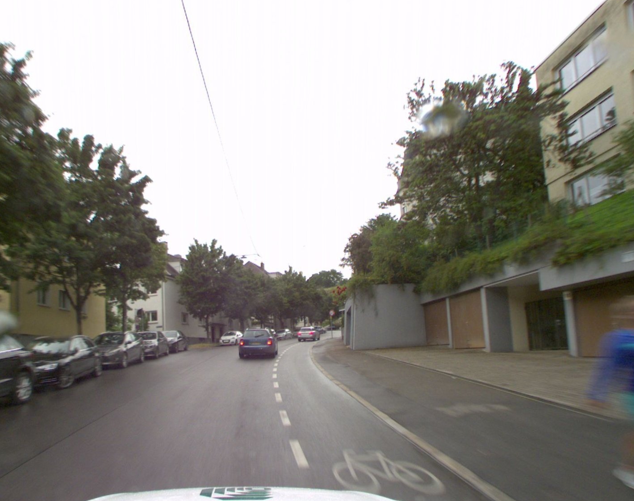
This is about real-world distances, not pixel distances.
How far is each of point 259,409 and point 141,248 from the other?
43.2 feet

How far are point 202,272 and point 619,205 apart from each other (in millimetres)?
31753

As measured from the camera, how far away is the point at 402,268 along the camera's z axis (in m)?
23.8

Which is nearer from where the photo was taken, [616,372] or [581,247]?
[616,372]

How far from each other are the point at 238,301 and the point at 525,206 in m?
35.1

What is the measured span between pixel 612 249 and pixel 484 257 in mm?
5559

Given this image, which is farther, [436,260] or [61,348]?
[436,260]

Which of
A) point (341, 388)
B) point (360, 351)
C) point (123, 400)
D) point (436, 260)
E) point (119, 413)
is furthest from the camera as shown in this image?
point (436, 260)

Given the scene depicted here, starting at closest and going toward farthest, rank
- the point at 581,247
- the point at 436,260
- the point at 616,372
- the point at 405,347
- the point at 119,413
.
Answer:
the point at 616,372 < the point at 119,413 < the point at 581,247 < the point at 405,347 < the point at 436,260

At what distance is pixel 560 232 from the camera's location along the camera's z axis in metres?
14.6

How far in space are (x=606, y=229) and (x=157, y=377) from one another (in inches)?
497

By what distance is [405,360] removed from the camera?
15840mm

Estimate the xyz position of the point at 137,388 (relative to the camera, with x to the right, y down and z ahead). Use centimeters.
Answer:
(-432, 325, 958)

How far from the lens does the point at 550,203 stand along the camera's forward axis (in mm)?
20988

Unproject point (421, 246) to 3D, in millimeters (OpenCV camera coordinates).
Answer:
(5928, -37, 28218)

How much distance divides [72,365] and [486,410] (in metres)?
10.4

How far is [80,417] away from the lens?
6.27m

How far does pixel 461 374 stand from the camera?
11.4m

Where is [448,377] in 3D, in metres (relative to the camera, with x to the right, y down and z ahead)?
(3.06, 3.05, 10.94)

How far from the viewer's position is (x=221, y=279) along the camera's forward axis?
42.0 meters

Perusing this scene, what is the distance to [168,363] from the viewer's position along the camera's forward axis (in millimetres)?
17246

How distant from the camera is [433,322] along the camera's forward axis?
76.6ft

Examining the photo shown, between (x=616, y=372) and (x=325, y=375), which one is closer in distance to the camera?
(x=616, y=372)
